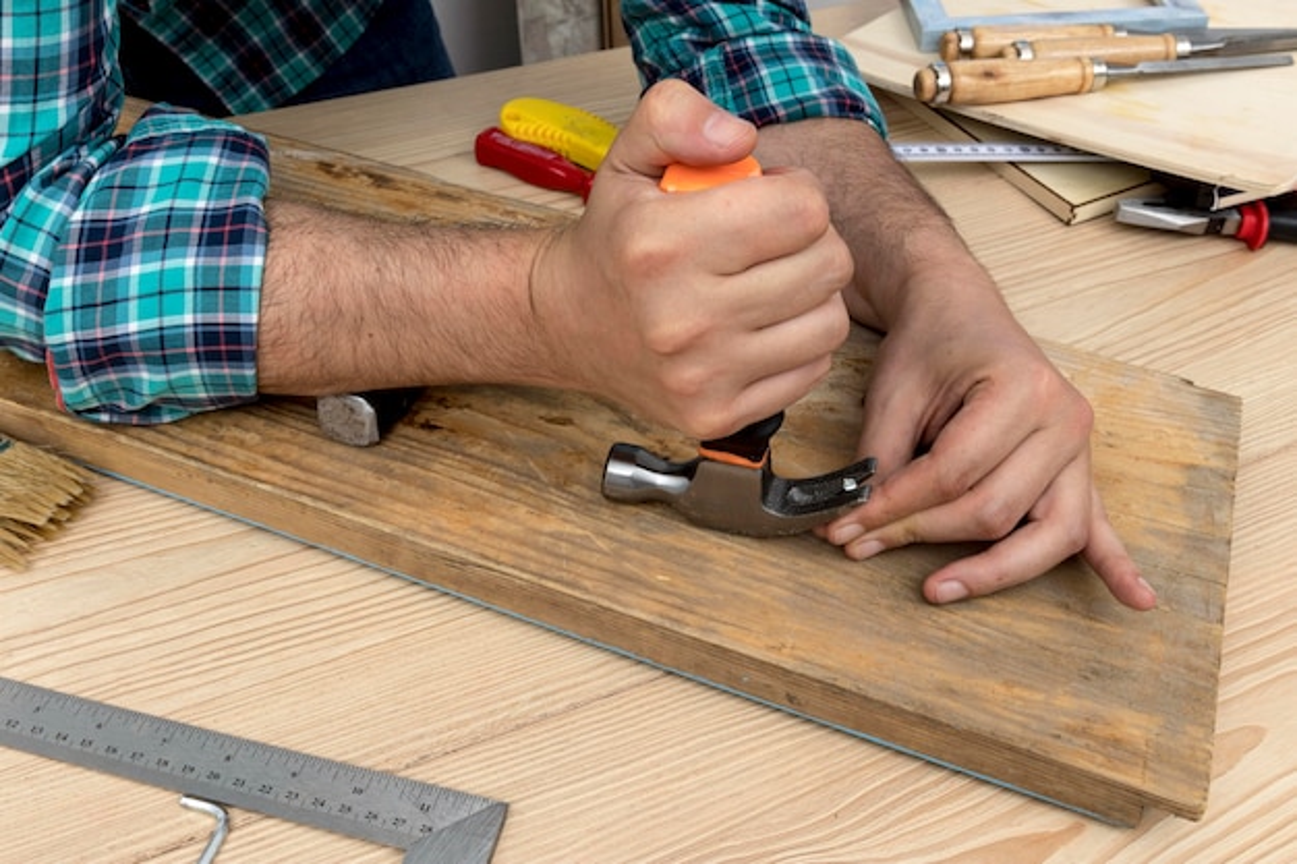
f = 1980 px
### For this image, is the camera closer to the shirt cuff at column 162, row 274 or not, when compared with the yellow utility knife? Return a boolean.
True

### How far away from the viewer does the red handled tool at column 531, row 162 sit? Report lengths in feet. Roughly is fine.
Maybe 4 ft.

### Which sits closer to the camera, the point at column 276, row 5 or the hammer at column 736, row 456, in this frame?
That would be the hammer at column 736, row 456.

### Compute the norm of the vector from the chisel at column 1055, row 75 to the red handled tool at column 531, row 162. Report lengths in feet. Roughly is fine.
~1 ft

### please estimate depth for the metal ruler at column 991, row 152
Report lengths in feet. Roughly is fine.
Looks like 4 ft.

### What distance separates the chisel at column 1055, row 75 from the camera? Report lengths in feet. Roughly is fine.
Roughly 4 ft from the viewpoint.

### Nearer to camera: the point at column 71, row 11, or the point at column 1186, row 133?
The point at column 71, row 11 sits closer.

### How far do you reckon the shirt cuff at column 162, row 274 is from the metal ruler at column 991, row 152? Report lengths in feet. Roughly is fine.
Best guess: 2 ft.

